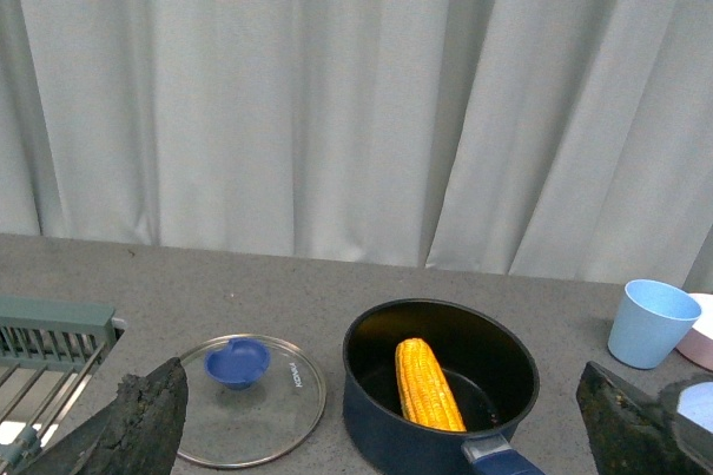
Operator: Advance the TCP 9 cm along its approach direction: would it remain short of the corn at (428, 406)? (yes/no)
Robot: yes
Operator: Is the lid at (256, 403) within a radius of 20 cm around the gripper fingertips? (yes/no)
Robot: no
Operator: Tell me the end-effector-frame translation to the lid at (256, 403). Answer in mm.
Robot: 89 to the left, 267 down, 272 forward
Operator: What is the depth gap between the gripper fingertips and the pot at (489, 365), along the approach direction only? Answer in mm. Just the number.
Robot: 297
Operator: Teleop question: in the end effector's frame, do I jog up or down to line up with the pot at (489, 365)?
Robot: down
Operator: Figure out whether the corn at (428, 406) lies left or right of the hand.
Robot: right
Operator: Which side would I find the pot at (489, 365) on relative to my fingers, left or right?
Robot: right
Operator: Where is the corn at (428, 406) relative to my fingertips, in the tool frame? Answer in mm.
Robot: 68 to the right, 215 down, 214 forward
